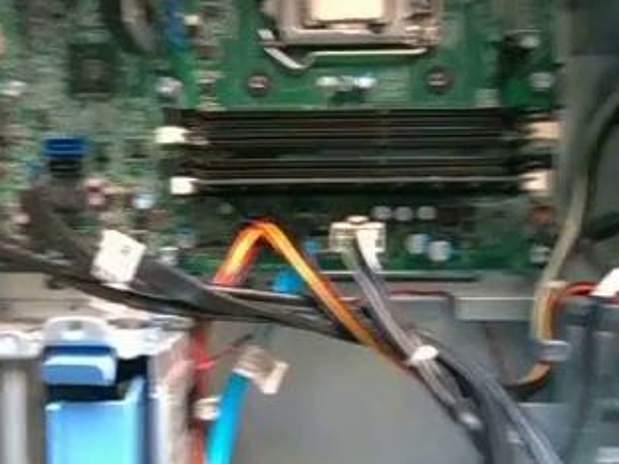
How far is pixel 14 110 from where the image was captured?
1.101ft

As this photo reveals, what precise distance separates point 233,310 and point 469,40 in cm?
16.0

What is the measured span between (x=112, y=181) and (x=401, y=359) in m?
0.145

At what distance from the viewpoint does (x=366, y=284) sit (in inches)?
11.57

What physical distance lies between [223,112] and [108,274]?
3.88 inches

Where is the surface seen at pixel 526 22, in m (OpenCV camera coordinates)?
(0.090, -0.087, 0.349)

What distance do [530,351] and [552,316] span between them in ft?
0.101

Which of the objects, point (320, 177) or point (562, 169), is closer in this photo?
point (320, 177)

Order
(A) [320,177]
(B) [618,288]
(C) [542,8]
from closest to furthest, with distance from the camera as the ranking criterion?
(B) [618,288] < (A) [320,177] < (C) [542,8]

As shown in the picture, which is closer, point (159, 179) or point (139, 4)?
point (139, 4)

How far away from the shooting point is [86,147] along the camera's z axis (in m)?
0.335

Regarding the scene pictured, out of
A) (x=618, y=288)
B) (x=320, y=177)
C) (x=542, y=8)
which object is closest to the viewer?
(x=618, y=288)

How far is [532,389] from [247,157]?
0.487 feet

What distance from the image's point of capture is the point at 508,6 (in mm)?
348

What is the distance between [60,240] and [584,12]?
23.6 centimetres

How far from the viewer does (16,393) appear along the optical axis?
0.643ft

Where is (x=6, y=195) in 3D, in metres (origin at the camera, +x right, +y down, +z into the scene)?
(-0.131, -0.016, 0.333)

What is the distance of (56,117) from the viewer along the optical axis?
0.337 metres

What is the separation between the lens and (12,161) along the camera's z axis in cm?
33.4

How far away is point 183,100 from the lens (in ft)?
1.115

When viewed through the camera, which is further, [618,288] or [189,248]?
[189,248]

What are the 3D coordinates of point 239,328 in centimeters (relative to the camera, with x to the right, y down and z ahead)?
(-2.7, 3.7, 29.5)

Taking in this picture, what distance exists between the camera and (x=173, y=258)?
0.333 meters
